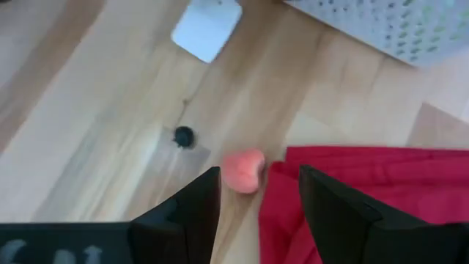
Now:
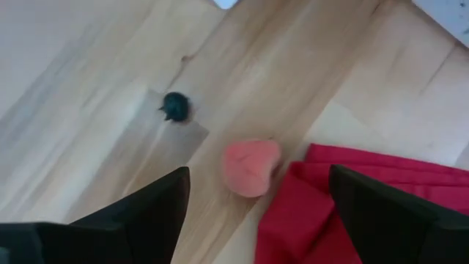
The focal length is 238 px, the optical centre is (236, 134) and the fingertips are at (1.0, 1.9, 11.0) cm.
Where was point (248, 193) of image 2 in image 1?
[246, 190]
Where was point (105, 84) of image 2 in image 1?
[132, 129]
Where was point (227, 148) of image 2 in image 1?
[225, 160]
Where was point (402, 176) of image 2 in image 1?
[362, 160]
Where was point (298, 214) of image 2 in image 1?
[283, 198]
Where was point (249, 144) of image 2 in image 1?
[239, 154]
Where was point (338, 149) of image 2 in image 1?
[308, 147]
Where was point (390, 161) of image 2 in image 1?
[351, 150]
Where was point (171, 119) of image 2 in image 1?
[182, 146]
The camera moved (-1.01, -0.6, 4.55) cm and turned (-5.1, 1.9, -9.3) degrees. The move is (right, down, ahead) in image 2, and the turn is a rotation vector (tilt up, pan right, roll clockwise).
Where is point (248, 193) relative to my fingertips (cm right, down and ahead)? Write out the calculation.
In image 1: (246, 190)
Lens distortion: small
With the camera's turn undone = (246, 190) rotated by (5.1, -1.9, 9.3) degrees = (231, 168)
Shift in y = 168 - 193 = -25 px
Pixels from centre = 168 - 134 = 34 px
Depth = (focal length * move down - pixels from centre * move ahead) / shift = (238 * (-0.6) - 34 * 4.55) / (-25) = (-142.8 - 154.7) / (-25) = -297.5 / (-25) = 11.9 cm
Right of the camera = (x - centre x) * depth / focal length = (248 - 236) * 11.9 / 238 = 0.6 cm
Down from the camera = (y - centre y) * depth / focal length = (193 - 134) * 11.9 / 238 = 3.0 cm
From the fingertips = (right, down, depth) - fingertips = (0.6, 3.0, 11.9) - (1.0, 1.9, 11.0) = (-0.4, 1.1, 0.9) cm
If I closed now, would that point be between the fingertips? maybe
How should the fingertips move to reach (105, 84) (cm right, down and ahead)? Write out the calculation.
In image 1: (132, 129)
Lens distortion: small
With the camera's turn undone = (132, 129) rotated by (5.1, -1.9, 9.3) degrees = (125, 90)
Shift in x = 125 - 105 = 20 px
Pixels from centre = 125 - 236 = -111 px
Depth = (focal length * move right - pixels from centre * move ahead) / shift = (238 * (-1.01) - (-111) * 4.55) / 20 = (-240.38 - (-505.05)) / 20 = 264.67 / 20 = 13.2 cm
Right of the camera = (x - centre x) * depth / focal length = (105 - 236) * 13.2 / 238 = -7.3 cm
Down from the camera = (y - centre y) * depth / focal length = (84 - 134) * 13.2 / 238 = -2.8 cm
From the fingertips = (right, down, depth) - fingertips = (-7.3, -2.8, 13.2) - (1.0, 1.9, 11.0) = (-8.3, -4.7, 2.2) cm
If I closed now, would that point be between the fingertips? no
